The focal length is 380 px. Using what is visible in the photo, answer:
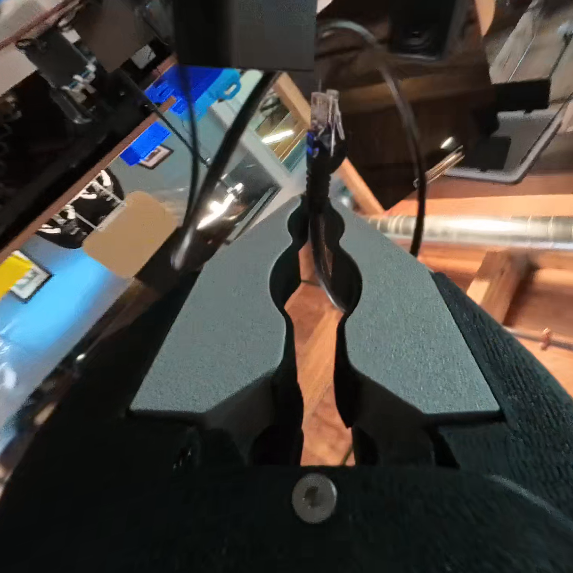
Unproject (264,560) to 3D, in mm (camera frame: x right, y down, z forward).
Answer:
(-2, 31, 50)

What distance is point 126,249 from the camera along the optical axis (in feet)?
5.418

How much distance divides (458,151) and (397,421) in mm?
807

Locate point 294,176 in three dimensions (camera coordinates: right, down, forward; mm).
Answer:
(131, -1389, 4529)

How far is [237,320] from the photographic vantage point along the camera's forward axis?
0.085 metres

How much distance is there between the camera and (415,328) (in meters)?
0.080

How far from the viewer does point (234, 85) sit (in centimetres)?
214.0

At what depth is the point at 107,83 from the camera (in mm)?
1748

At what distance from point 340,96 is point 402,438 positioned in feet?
1.948

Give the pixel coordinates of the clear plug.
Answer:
(326, 115)

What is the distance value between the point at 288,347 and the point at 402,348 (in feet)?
0.075

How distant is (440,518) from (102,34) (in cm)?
62.8

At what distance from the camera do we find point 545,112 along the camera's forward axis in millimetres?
753

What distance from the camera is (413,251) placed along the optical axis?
1.361ft

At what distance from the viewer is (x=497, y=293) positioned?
8.801 feet
